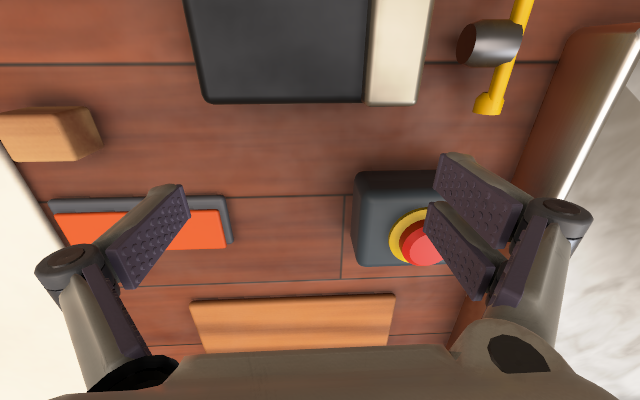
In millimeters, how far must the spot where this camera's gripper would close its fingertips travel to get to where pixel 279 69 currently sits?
70

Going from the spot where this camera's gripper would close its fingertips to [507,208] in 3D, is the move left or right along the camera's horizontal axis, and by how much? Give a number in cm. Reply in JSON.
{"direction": "right", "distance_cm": 6.4}

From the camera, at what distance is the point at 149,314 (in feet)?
0.94

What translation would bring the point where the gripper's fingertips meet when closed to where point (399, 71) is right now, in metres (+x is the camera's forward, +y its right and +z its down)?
(0.002, 0.045, -0.064)

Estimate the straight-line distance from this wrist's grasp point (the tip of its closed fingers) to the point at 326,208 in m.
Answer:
0.10

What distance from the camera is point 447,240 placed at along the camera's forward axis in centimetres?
11.8

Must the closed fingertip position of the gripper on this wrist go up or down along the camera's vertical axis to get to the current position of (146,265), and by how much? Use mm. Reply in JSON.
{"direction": "down", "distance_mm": 25}

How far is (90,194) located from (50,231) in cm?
5.3

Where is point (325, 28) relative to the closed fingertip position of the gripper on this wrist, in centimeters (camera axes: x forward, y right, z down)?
(0.0, 0.7, -8.4)

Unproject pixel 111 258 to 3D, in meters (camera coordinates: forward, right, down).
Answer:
(0.083, -0.067, 0.019)

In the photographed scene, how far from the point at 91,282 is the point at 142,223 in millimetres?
28

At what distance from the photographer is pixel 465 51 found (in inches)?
5.91

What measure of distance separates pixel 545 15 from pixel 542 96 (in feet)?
0.17

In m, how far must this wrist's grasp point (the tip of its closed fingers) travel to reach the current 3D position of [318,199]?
0.09

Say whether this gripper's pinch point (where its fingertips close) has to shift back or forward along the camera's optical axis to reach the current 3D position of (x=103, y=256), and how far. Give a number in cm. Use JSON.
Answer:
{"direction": "back", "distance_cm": 4.4}

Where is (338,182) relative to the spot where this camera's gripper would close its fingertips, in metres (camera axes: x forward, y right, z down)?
(0.087, 0.020, -0.013)

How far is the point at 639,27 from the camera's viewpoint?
13.5 cm

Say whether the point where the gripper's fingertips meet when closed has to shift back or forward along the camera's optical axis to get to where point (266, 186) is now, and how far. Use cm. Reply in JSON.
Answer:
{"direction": "forward", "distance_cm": 8.6}

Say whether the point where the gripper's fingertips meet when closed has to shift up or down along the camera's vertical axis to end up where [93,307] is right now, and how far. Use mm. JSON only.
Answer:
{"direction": "down", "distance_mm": 28}

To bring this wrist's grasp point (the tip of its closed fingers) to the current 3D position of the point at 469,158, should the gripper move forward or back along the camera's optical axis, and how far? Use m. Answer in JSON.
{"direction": "back", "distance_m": 0.018}
